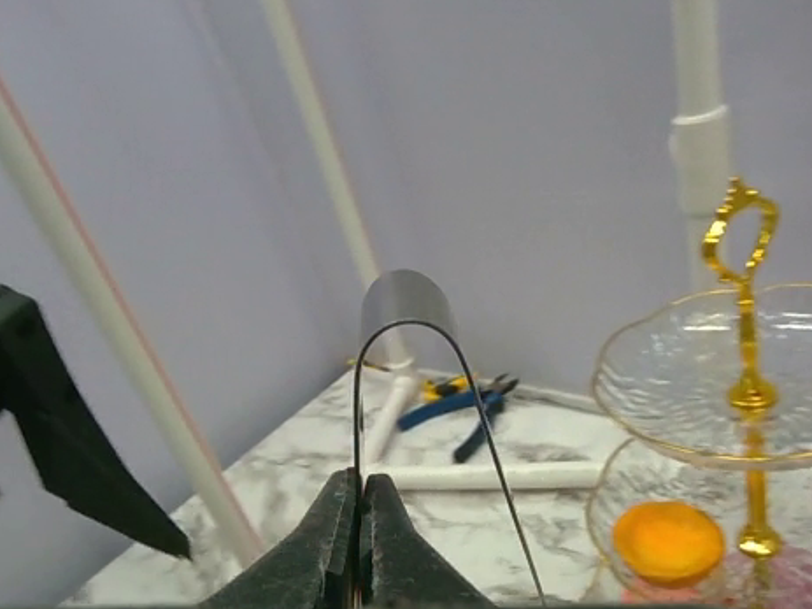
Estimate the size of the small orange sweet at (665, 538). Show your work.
Real size ≈ 5.9 cm
Edges: (635, 507), (703, 576)
Apparent size = √((703 - 635)² + (576 - 507)²) = 97 px
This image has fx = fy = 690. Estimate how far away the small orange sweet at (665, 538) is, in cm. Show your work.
Distance = focal length · real size / apparent size = 690 · 5.9 / 97 = 42.0 cm
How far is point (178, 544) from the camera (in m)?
0.288
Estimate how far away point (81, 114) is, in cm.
74.8
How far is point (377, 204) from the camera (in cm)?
83.8
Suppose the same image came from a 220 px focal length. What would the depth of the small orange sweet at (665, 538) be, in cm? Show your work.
Distance = focal length · real size / apparent size = 220 · 5.9 / 97 = 13.4 cm
